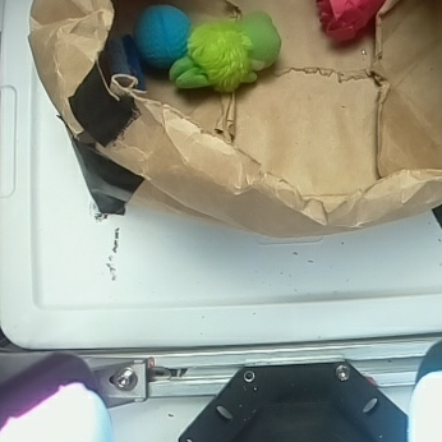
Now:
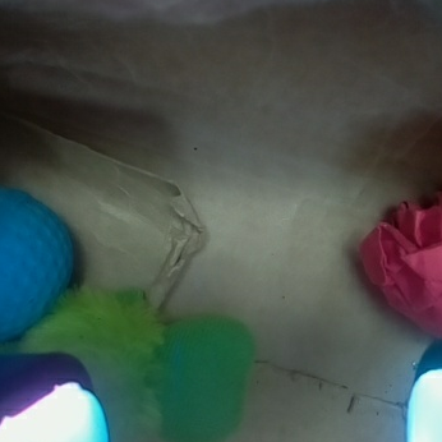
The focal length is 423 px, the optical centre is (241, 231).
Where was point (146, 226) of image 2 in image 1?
[217, 20]
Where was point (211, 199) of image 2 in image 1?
[241, 6]
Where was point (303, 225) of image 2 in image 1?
[285, 4]
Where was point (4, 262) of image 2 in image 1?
[170, 20]
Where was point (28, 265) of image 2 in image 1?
[178, 21]
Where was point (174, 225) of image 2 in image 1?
[228, 15]
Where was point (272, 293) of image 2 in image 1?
[282, 37]
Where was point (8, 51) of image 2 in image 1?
out of view
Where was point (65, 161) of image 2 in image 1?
[177, 5]
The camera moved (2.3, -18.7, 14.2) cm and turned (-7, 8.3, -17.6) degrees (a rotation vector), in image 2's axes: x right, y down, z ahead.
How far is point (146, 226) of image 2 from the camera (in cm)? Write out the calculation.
In image 1: (217, 20)
Lens distortion: small
Without the rotation = (217, 20) rotated by (7, -8.3, 17.6) degrees = (231, -57)
Parallax in y = -57 - 226 = -283 px
Pixels from centre = -57 - 231 = -288 px
Depth = (focal length * move down - pixels from centre * move ahead) / parallax = (423 * (-18.7) - (-288) * 14.2) / (-283) = (-7910.1 - (-4089.6)) / (-283) = -3820.5 / (-283) = 13.5 cm
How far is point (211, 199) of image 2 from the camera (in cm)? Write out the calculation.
In image 1: (241, 6)
Lens distortion: small
Without the rotation = (241, 6) rotated by (7, -8.3, 17.6) degrees = (260, -62)
Parallax in y = -62 - 199 = -261 px
Pixels from centre = -62 - 231 = -293 px
Depth = (focal length * move down - pixels from centre * move ahead) / parallax = (423 * (-18.7) - (-293) * 14.2) / (-261) = (-7910.1 - (-4160.6)) / (-261) = -3749.5 / (-261) = 14.4 cm
